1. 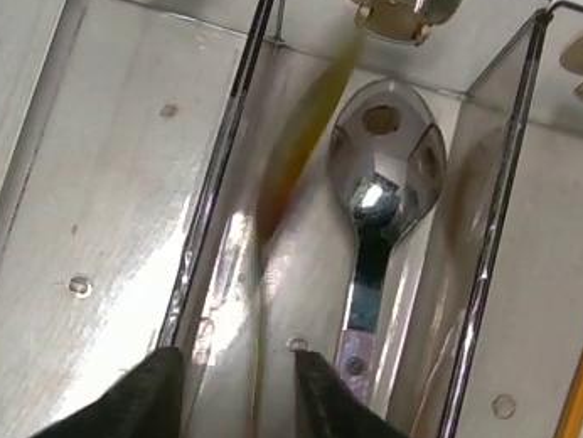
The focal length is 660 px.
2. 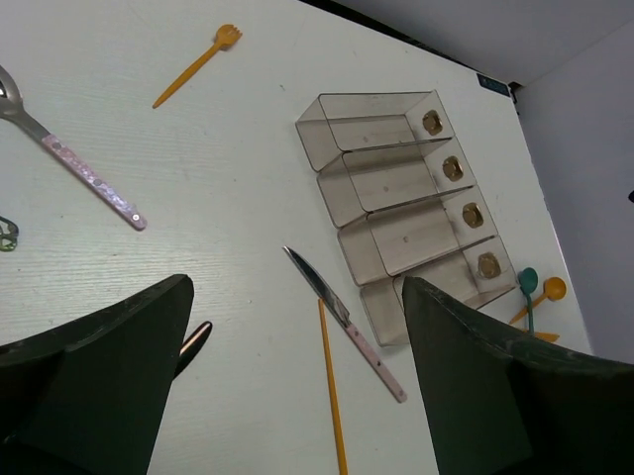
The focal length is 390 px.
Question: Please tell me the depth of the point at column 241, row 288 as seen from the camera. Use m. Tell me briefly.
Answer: Looks like 0.409 m.

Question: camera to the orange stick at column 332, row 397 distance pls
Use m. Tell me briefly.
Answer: It's 0.423 m away.

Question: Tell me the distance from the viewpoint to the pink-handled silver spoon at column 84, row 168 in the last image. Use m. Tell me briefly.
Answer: Looks like 0.359 m.

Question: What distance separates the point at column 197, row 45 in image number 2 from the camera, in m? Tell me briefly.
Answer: Roughly 0.471 m from the viewpoint.

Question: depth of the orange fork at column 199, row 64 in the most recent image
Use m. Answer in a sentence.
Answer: The orange fork at column 199, row 64 in the most recent image sits about 0.460 m away.

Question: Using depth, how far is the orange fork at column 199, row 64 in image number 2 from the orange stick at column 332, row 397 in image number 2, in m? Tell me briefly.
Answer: 0.413 m or so.

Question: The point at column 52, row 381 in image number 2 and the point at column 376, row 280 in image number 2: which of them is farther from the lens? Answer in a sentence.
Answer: The point at column 376, row 280 in image number 2 is the more distant one.

